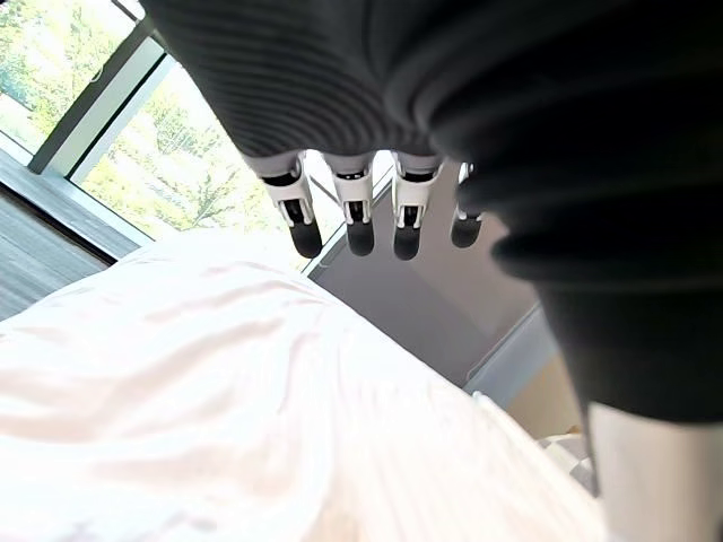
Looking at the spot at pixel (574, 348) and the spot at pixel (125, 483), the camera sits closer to the spot at pixel (574, 348).
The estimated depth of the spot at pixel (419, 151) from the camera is 3.5 in.
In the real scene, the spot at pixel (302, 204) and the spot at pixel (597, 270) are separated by 4.6 in, point to point.
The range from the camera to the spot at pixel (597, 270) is 2.2 in.
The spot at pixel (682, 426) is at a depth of 2.4 in.
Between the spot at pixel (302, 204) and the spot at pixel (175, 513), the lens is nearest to the spot at pixel (302, 204).
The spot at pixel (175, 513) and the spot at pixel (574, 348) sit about 9.3 in from each other.
